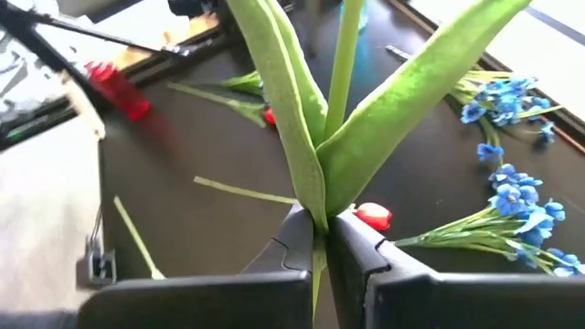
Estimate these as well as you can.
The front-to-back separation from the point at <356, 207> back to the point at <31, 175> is 0.17 m.
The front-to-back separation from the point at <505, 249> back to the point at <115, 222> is 0.15 m.
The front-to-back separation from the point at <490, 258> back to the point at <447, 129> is 0.11 m.
